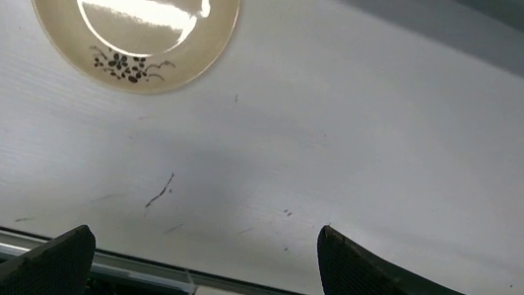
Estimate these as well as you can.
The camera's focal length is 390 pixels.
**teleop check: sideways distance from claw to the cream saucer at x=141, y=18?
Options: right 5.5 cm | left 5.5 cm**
left 5.5 cm

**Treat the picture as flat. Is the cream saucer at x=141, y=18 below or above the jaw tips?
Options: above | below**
above

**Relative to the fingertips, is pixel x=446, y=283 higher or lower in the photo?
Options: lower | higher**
lower

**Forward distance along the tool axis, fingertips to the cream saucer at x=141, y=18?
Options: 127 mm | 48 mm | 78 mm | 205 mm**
205 mm

